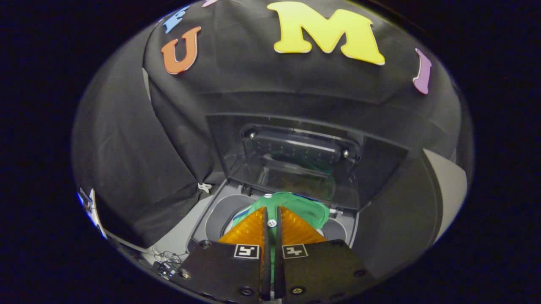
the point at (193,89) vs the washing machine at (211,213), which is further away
point at (193,89)

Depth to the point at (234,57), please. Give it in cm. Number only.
36.3

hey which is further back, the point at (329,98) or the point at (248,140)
point at (329,98)

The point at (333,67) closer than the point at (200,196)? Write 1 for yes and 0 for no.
1

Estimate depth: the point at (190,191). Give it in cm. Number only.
102.5

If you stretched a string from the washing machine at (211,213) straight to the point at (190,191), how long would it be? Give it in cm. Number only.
99.8

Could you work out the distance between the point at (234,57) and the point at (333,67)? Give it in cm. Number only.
35.4

